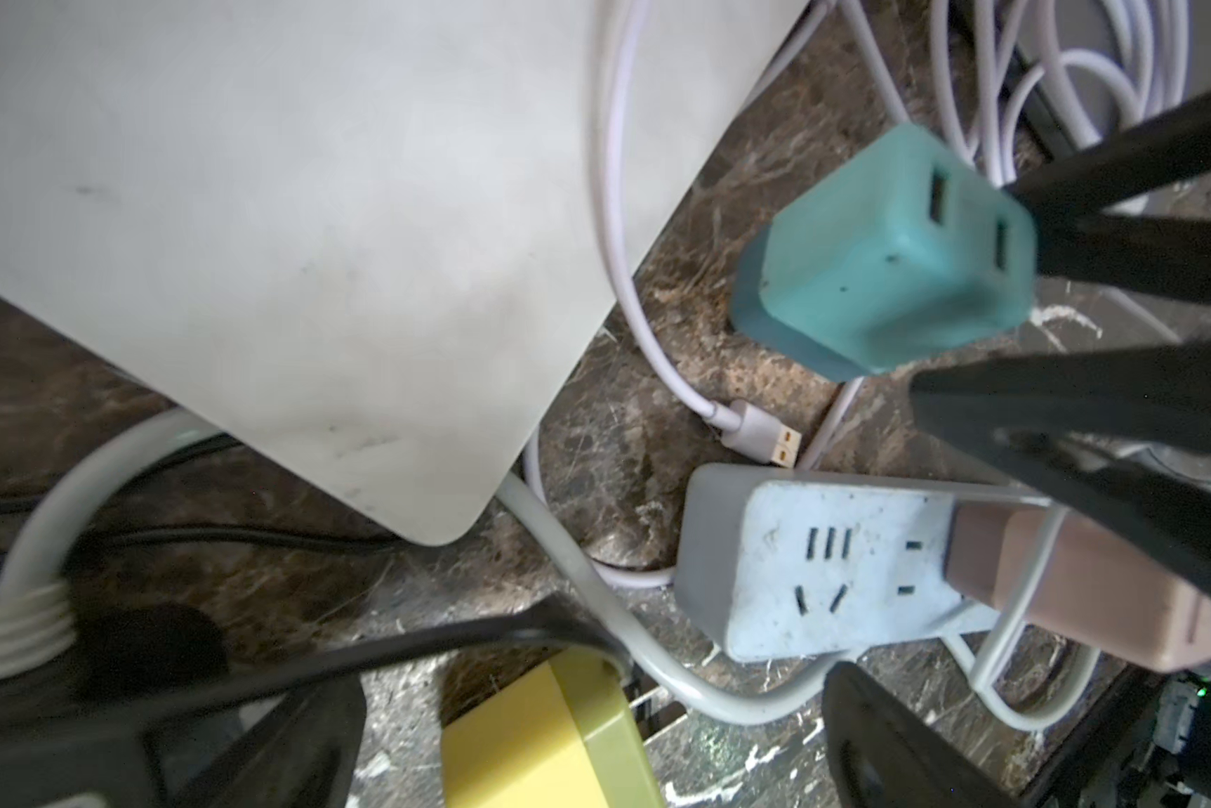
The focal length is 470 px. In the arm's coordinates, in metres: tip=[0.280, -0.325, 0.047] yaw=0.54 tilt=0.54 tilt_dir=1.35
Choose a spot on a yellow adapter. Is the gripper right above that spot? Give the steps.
Yellow adapter: at (546, 752)
Spot straight below the gripper: (536, 608)
Offset right in the picture ~ -0.005 m, ignoring height (the point only appears right of the landing spot because of the viewpoint)
Offset up in the picture ~ -0.019 m
Picture right, in the arm's axes = (cos(yaw), sin(yaw)) = (cos(0.54), sin(0.54)) = (0.858, 0.514)
Picture up, in the arm's axes = (-sin(yaw), cos(yaw)) = (-0.514, 0.858)
Move = offset right * picture right + offset up * picture up = -0.005 * (0.858, 0.514) + (-0.019) * (-0.514, 0.858) = (0.005, -0.019) m
Target = tip + move = (0.280, -0.325) + (0.005, -0.019) = (0.285, -0.344) m
Distance to move = sqrt(0.005**2 + (-0.019)**2) = 0.01965 m
Lined up (within 0.02 m)? 0.01965 < 0.02, so yes
